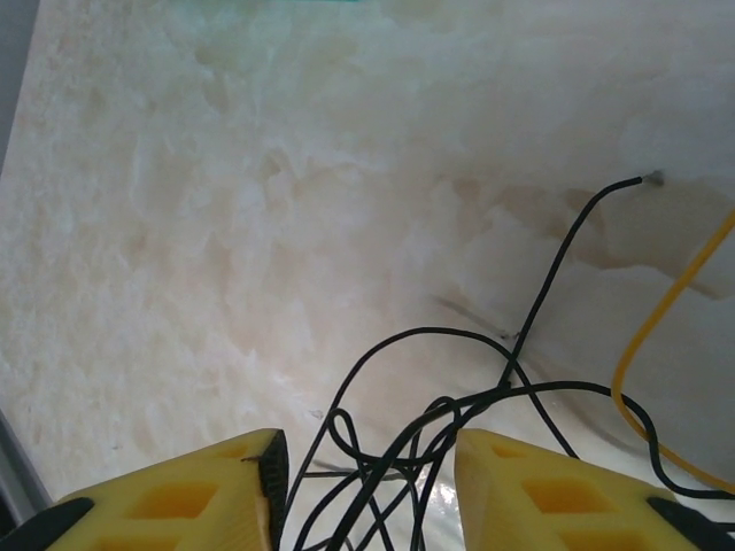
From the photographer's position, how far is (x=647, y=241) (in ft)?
0.387

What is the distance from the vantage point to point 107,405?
273 millimetres

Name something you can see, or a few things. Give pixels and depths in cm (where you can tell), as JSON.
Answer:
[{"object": "bench", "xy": [172, 231], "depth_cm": 24.6}, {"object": "yellow cable", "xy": [636, 341]}, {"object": "black knot", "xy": [443, 404], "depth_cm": 13.9}]

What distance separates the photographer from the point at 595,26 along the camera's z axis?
5.09 inches

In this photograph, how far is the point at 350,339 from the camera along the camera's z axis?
0.560 feet

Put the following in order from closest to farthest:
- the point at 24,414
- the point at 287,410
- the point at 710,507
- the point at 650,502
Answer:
the point at 650,502, the point at 710,507, the point at 287,410, the point at 24,414

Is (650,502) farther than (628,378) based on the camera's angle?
No

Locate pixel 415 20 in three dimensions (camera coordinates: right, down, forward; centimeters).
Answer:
(1.7, -9.6, 16.6)

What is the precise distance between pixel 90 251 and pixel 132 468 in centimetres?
14.6

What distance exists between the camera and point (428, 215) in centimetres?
15.6

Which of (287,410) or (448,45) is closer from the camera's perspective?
(448,45)

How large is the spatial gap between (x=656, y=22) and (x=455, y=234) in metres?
0.079

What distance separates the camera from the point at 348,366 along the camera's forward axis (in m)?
0.171

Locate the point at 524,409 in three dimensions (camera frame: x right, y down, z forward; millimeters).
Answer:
(46, 38, 132)

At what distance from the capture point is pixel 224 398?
0.690 ft

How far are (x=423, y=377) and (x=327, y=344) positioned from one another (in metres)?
0.043

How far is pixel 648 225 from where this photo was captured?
0.118 meters

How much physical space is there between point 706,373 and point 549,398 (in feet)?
0.125
